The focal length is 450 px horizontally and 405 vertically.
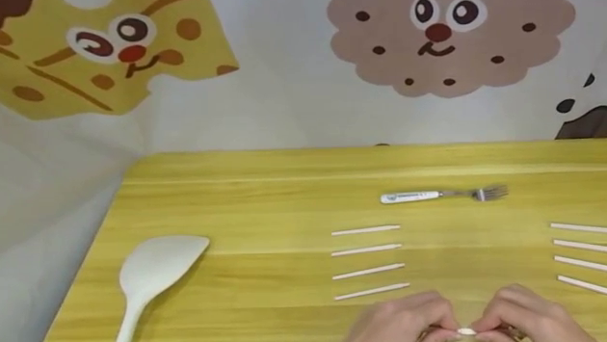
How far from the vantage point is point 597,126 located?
2.019ft

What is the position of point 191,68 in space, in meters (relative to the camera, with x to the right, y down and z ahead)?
(-0.128, -0.135, 0.597)

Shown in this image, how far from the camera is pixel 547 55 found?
0.493m

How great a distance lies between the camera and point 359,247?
0.583 meters

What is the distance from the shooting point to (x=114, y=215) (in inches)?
27.86

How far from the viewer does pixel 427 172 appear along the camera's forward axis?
651mm

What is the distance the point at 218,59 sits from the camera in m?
0.576

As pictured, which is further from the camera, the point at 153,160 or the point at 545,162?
the point at 153,160

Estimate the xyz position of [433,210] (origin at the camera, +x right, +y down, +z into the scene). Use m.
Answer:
(0.175, 0.060, 0.597)

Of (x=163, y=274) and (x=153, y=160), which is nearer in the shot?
(x=163, y=274)

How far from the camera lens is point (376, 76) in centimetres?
56.8

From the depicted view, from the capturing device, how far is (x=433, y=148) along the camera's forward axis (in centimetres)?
68.3

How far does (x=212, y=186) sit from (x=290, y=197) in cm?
12.4

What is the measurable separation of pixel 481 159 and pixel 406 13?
28.5 cm

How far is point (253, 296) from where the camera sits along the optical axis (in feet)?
1.870

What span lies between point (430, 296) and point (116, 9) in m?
0.431

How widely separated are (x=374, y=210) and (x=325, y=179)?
0.098 m

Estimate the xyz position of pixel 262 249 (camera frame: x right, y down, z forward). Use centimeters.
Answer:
(-5.1, 11.3, 61.4)

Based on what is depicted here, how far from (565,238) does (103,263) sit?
23.47 inches

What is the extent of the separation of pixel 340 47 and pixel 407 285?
32.3 cm
